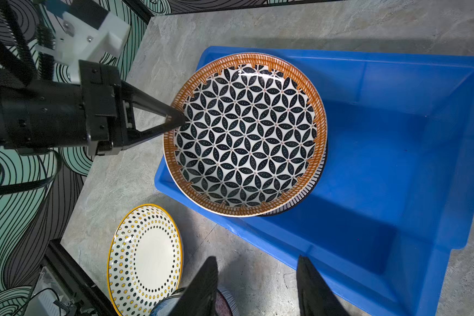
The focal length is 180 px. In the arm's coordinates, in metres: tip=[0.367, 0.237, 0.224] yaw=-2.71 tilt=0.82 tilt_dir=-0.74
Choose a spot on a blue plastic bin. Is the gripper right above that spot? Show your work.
Blue plastic bin: at (382, 220)
Spot straight below the gripper: (306, 233)
Gap right in the image ≈ 0.101 m
Gap up in the image ≈ 0.018 m
Image right, in the arm's axes = (cos(yaw), sin(yaw)) = (cos(-2.71), sin(-2.71)) = (-0.908, -0.418)
Image up, in the arm's axes = (-sin(yaw), cos(yaw)) = (0.418, -0.908)
Move = gap right × image right + gap up × image up = 0.101 × (-0.908, -0.418) + 0.018 × (0.418, -0.908) = (-0.084, -0.059) m
New position = tip + move = (0.367, 0.237) + (-0.084, -0.059) = (0.283, 0.178) m
Length of the move = √((-0.084)² + (-0.059)²) = 0.103 m
Lined up (within 0.02 m)? 0.103 ≥ 0.02, so no
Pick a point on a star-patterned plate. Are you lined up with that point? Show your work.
Star-patterned plate: at (243, 154)
Spot straight below the gripper: (306, 233)
Gap right in the image ≈ -0.063 m
Gap up in the image ≈ 0.098 m
Image right, in the arm's axes = (cos(yaw), sin(yaw)) = (cos(-2.71), sin(-2.71)) = (-0.908, -0.418)
Image up, in the arm's axes = (-sin(yaw), cos(yaw)) = (0.418, -0.908)
Move = gap right × image right + gap up × image up = -0.063 × (-0.908, -0.418) + 0.098 × (0.418, -0.908) = (0.098, -0.063) m
New position = tip + move = (0.367, 0.237) + (0.098, -0.063) = (0.465, 0.174) m
Length of the move = √(0.098² + (-0.063)²) = 0.117 m
Lined up (within 0.02 m)? 0.117 ≥ 0.02, so no
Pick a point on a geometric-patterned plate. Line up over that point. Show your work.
Geometric-patterned plate: at (145, 254)
Spot straight below the gripper: (306, 233)
Gap right in the image ≈ -0.347 m
Gap up in the image ≈ -0.050 m
Image right, in the arm's axes = (cos(yaw), sin(yaw)) = (cos(-2.71), sin(-2.71)) = (-0.908, -0.418)
Image up, in the arm's axes = (-sin(yaw), cos(yaw)) = (0.418, -0.908)
Move = gap right × image right + gap up × image up = -0.347 × (-0.908, -0.418) + (-0.050) × (0.418, -0.908) = (0.294, 0.190) m
New position = tip + move = (0.367, 0.237) + (0.294, 0.190) = (0.661, 0.427) m
Length of the move = √(0.294² + 0.190²) = 0.350 m
Lined up before the move (within 0.02 m)? 0.350 ≥ 0.02, so no
